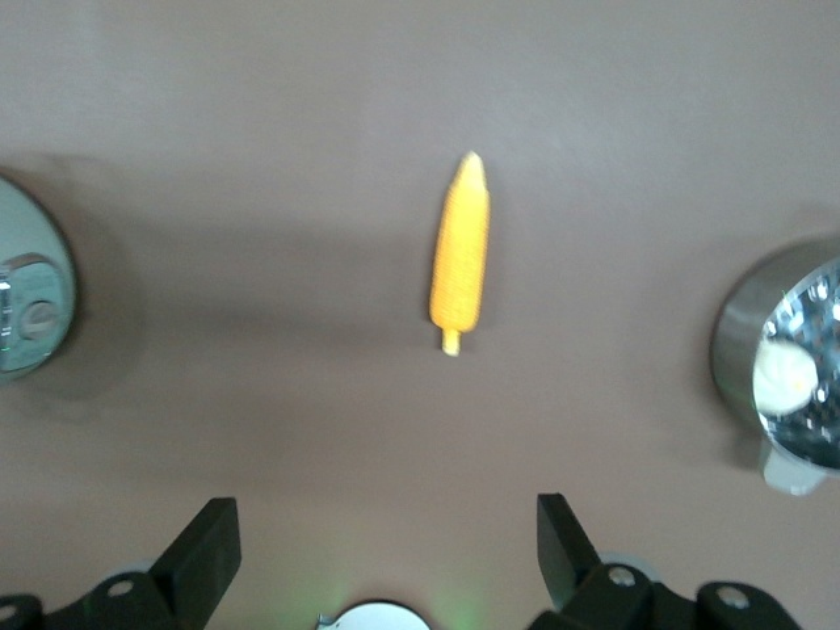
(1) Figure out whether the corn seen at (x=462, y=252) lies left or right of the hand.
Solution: Right, I think.
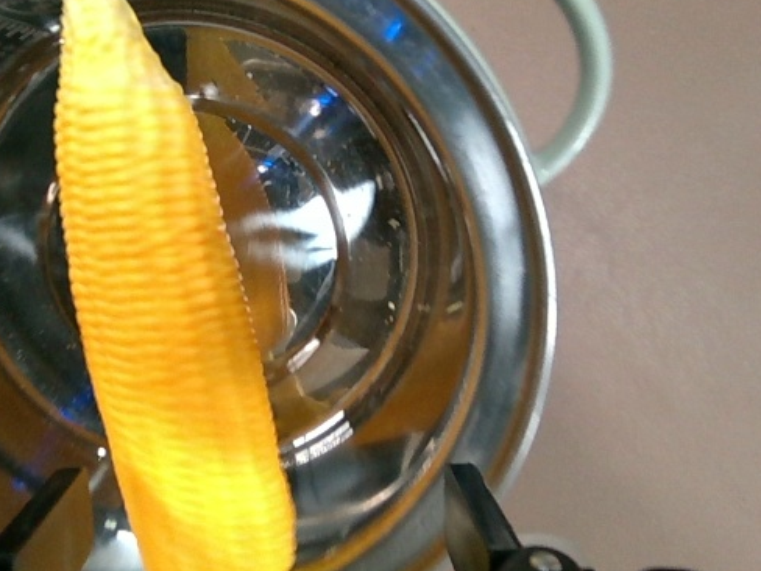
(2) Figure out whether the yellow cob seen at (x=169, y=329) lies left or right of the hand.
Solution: Left, I think.
